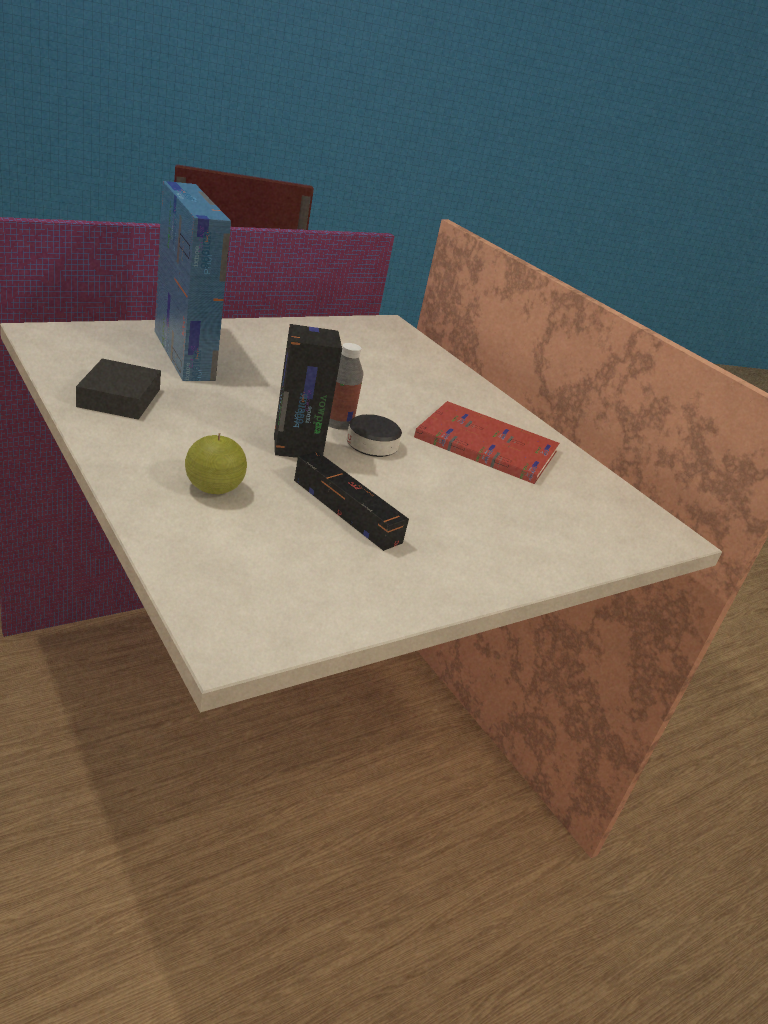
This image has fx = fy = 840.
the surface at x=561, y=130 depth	3.81 m.
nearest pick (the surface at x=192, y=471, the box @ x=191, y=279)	The surface at x=192, y=471.
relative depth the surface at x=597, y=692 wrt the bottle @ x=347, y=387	0.32 m.
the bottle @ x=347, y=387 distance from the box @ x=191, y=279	0.30 m.
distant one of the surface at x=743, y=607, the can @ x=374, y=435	The surface at x=743, y=607.
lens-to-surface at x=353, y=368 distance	1.32 m.
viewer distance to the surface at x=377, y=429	1.32 m.
